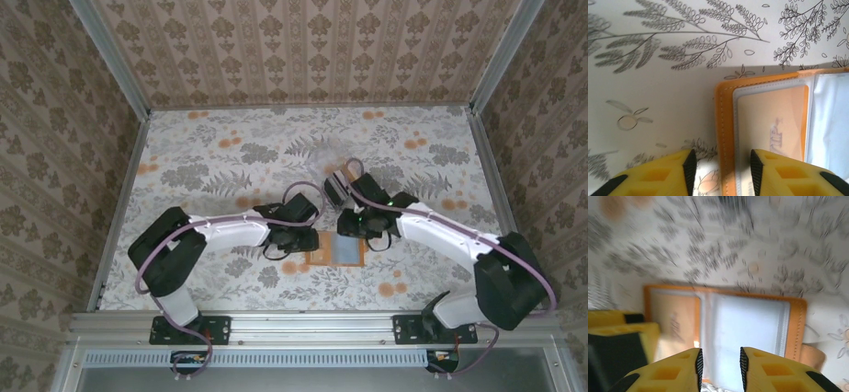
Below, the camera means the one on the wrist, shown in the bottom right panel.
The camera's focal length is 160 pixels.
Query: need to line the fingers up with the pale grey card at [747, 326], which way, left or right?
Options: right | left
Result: right
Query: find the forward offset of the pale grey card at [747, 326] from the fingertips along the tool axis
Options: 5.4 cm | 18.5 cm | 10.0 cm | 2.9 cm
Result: 5.4 cm
